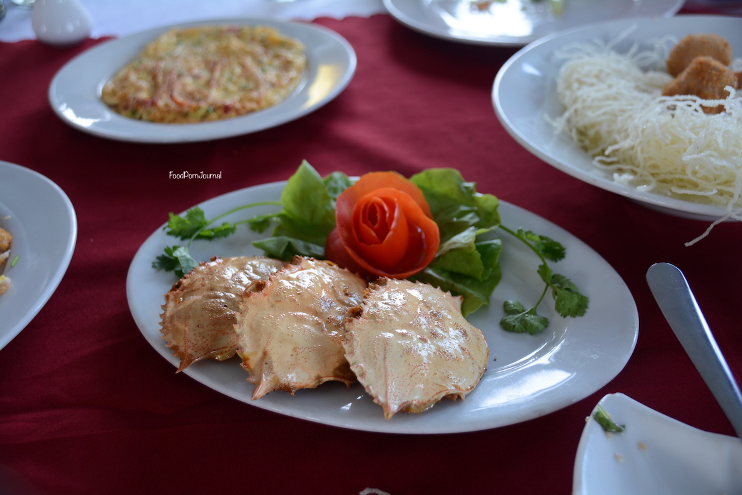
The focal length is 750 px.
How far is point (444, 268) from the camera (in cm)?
47.9
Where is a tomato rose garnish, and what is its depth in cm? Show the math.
Location: (383, 227)
Edge pixels: (335, 219), (439, 235)
Size in the image = sqrt((439 - 335)**2 + (235 - 219)**2) = 105 px
Real size ~ 6.6 cm
Depth = focal length * real size / size in the image = 750 * 6.6 / 105 = 47.1 cm
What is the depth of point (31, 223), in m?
0.480
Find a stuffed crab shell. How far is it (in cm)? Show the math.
Location: (412, 346)
Edge pixels: (353, 311), (477, 382)
Size in the image = sqrt((477 - 353)**2 + (382 - 311)**2) = 143 px
Real size ~ 7.2 cm
Depth = focal length * real size / size in the image = 750 * 7.2 / 143 = 37.8 cm
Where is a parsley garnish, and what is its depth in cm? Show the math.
Location: (195, 232)
Edge pixels: (152, 262), (277, 201)
Size in the image = sqrt((277 - 152)**2 + (262 - 201)**2) = 139 px
Real size ~ 8.9 cm
Depth = focal length * real size / size in the image = 750 * 8.9 / 139 = 48.0 cm
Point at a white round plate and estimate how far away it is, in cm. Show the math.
Location: (512, 357)
Edge pixels: (134, 312), (631, 349)
Size in the image = sqrt((631 - 134)**2 + (349 - 312)**2) = 498 px
Real size ~ 26.7 cm
Depth = focal length * real size / size in the image = 750 * 26.7 / 498 = 40.2 cm
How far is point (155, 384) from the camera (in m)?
0.420
